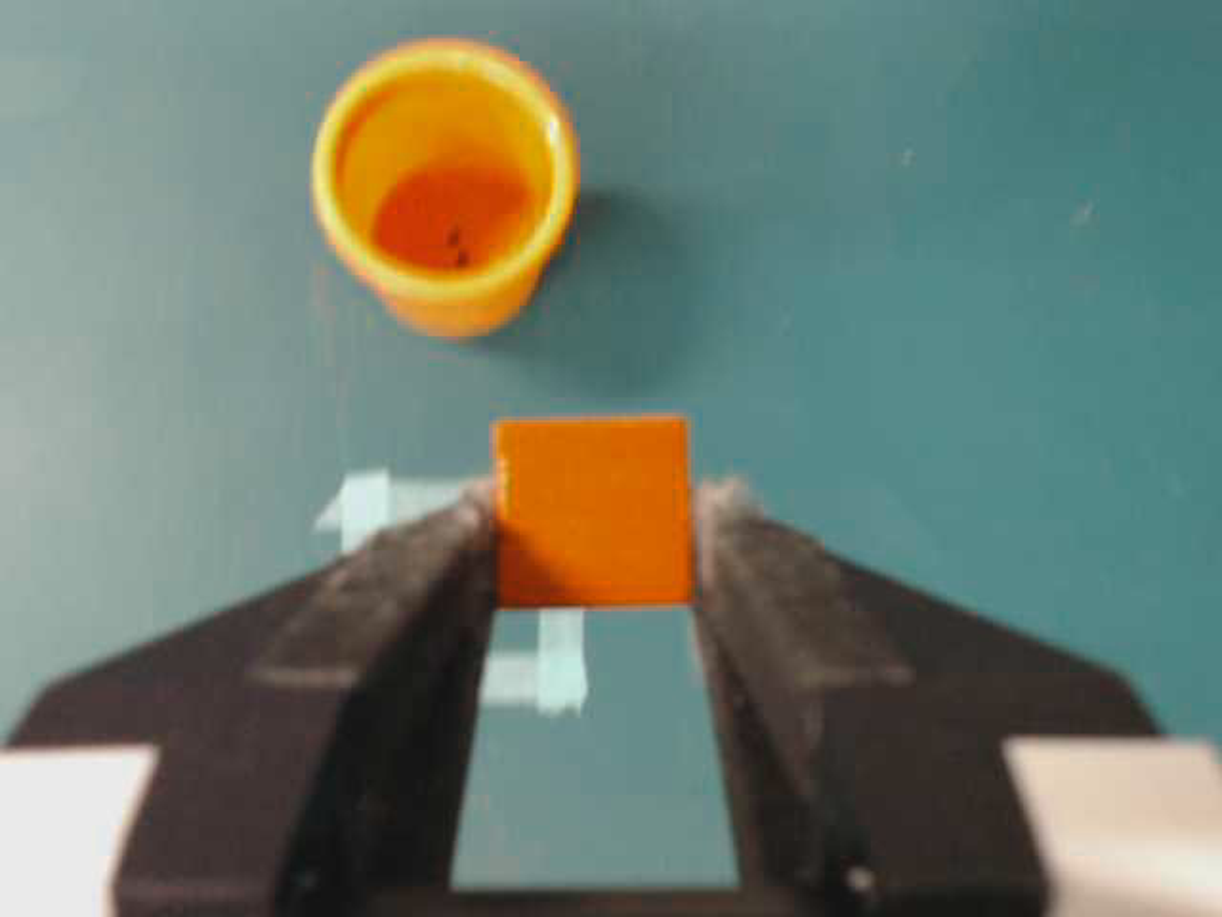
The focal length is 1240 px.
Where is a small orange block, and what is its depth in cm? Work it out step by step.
Position in the image: (594, 509)
Edge pixels: (495, 515), (692, 510)
Size in the image = √((692 − 495)² + (515 − 510)²) = 197 px
True size ≈ 2.4 cm
Distance = focal length × true size ÷ size in the image = 1240 × 2.4 ÷ 197 = 15.1 cm
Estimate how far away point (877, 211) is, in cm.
35.8
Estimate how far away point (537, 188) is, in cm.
33.1
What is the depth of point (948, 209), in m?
0.360
